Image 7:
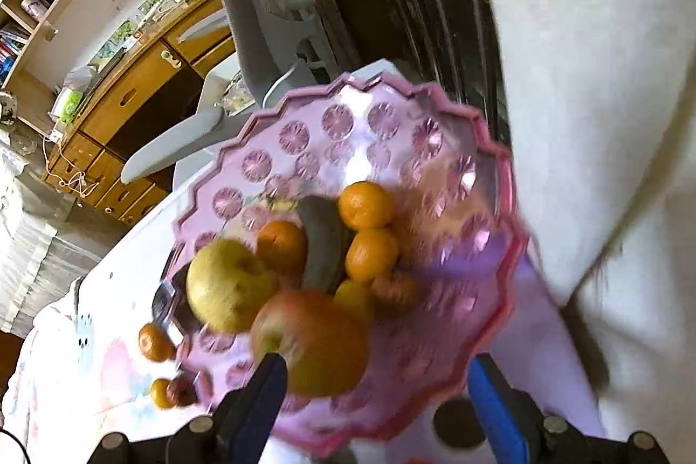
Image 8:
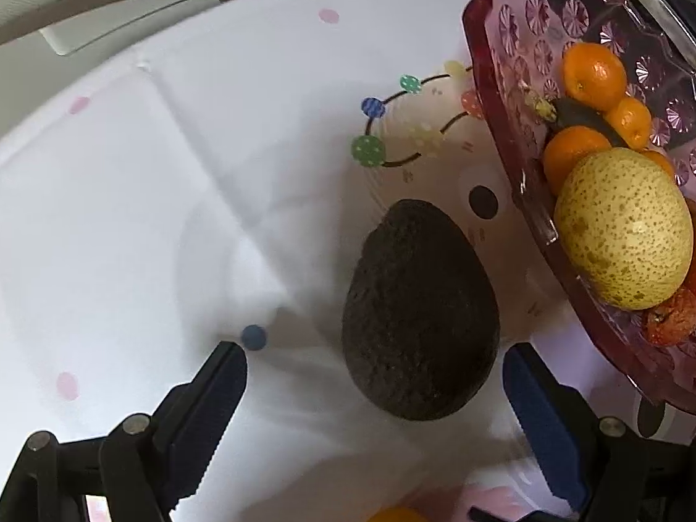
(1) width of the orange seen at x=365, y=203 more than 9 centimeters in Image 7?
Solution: nope
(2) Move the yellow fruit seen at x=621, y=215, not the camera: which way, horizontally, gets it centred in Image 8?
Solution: left
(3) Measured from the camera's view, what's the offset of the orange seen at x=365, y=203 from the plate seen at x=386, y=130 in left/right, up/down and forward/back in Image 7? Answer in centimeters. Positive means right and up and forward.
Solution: -1.6, -6.5, -1.7
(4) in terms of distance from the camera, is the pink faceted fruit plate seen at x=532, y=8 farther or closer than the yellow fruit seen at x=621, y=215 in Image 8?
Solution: farther
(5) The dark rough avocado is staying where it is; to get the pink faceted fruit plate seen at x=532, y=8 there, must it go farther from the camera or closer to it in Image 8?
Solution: closer
